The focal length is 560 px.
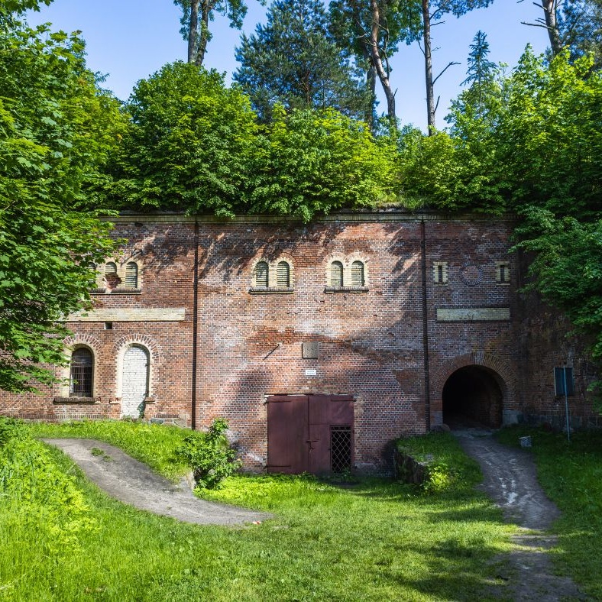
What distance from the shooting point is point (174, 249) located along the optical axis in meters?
17.4

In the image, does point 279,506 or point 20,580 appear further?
point 279,506

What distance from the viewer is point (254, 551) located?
7.66 m

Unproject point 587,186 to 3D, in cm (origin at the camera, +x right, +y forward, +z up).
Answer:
(812, 1588, 323)

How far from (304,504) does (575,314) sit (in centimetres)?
755

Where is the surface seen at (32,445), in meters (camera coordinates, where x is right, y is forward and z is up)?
(-5.05, 10.56, -2.71)

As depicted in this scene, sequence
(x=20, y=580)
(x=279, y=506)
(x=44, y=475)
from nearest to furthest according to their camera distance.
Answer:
(x=20, y=580), (x=44, y=475), (x=279, y=506)

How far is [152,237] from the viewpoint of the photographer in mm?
17453

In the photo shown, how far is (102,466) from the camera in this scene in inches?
496

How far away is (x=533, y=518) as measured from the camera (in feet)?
32.3

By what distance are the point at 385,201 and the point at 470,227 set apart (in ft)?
9.09

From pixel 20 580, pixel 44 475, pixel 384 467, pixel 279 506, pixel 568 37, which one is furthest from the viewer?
pixel 568 37

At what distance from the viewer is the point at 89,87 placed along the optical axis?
2275cm

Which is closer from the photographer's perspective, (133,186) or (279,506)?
(279,506)

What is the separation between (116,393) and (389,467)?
8.39m

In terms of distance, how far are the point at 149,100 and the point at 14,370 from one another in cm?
1133

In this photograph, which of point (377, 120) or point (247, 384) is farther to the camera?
point (377, 120)

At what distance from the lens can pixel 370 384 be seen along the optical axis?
664 inches

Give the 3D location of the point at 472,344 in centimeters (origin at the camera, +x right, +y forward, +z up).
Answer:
(519, 1697, -131)

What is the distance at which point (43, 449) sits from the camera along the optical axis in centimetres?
1070

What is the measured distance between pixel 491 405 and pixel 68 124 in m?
14.2

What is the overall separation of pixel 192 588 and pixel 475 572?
11.4 ft

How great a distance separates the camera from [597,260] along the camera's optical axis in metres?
12.5
